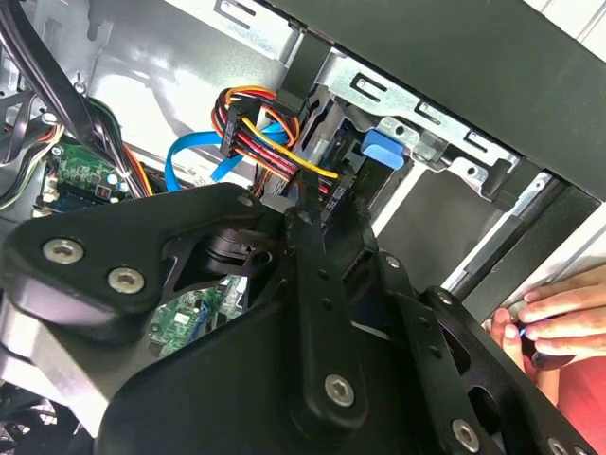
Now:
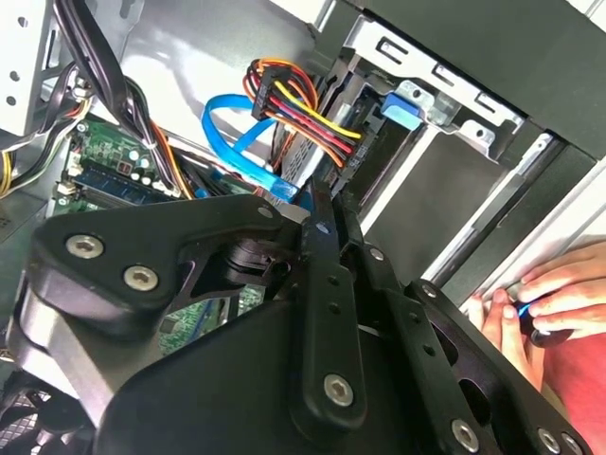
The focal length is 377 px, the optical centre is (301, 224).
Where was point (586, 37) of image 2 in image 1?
[588, 71]
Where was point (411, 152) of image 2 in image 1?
[397, 189]
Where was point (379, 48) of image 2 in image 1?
[354, 85]
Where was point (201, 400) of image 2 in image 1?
on the gripper
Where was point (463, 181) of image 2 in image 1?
[456, 213]
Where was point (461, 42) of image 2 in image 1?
[446, 78]
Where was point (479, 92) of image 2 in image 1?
[469, 130]
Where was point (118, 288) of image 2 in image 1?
on the gripper
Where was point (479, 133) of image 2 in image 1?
[470, 170]
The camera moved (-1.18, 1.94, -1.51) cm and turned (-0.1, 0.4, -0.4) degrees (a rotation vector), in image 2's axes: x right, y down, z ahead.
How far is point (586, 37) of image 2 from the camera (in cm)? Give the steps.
Match in image 1: (588, 71)
Lens distortion: small
Corrected for the turn = (588, 71) rotated by (0.1, -0.4, 0.4) degrees = (585, 73)
Disparity in y = 73 - 37 = 36 px
Pixels from centre = 73 - 224 = -151 px
Depth = (focal length · move down - pixels from centre · move ahead) / disparity = (377 · 1.94 - (-151) · (-1.51)) / 36 = (731.38 - 228.01) / 36 = 503.37 / 36 = 14.0 cm
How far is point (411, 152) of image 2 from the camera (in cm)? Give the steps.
Match in image 1: (397, 189)
Lens distortion: small
Corrected for the turn = (397, 189) rotated by (0.1, -0.4, 0.4) degrees = (394, 189)
Disparity in y = 189 - 152 = 37 px
Pixels from centre = 189 - 224 = -35 px
Depth = (focal length · move down - pixels from centre · move ahead) / disparity = (377 · 1.94 - (-35) · (-1.51)) / 37 = (731.38 - 52.85) / 37 = 678.53 / 37 = 18.3 cm
